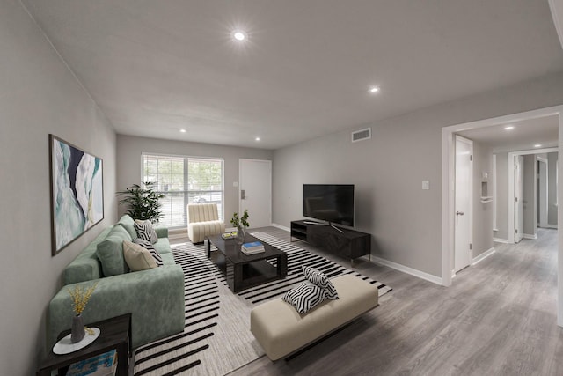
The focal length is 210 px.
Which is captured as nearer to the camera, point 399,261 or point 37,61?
point 37,61

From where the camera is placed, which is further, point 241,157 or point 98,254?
point 241,157

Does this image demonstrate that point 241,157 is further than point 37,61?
Yes

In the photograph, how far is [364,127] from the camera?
391 centimetres

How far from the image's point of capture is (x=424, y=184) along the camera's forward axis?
305 centimetres

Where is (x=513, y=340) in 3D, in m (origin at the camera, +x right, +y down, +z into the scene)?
(2.07, 1.36, 1.90)

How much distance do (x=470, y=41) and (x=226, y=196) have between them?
18.1 feet

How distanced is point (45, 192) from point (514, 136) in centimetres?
584

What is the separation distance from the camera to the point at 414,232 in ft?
10.5

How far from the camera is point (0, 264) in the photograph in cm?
106

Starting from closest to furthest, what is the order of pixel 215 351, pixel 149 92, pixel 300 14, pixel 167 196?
pixel 300 14, pixel 215 351, pixel 149 92, pixel 167 196

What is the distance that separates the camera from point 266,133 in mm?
4594

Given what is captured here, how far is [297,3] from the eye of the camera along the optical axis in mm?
1279

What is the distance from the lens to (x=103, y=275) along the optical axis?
6.38ft

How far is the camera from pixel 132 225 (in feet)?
10.2

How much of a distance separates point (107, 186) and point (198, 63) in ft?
9.75

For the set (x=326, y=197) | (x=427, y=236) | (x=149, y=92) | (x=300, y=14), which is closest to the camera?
(x=300, y=14)

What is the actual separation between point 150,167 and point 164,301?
13.7ft

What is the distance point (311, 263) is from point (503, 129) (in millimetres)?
3359

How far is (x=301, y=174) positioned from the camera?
5594 mm

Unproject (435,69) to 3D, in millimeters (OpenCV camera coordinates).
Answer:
(1450, -1122, 2008)

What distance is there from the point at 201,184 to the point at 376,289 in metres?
4.93

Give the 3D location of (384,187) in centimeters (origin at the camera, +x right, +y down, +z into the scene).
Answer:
(174, -1, 358)
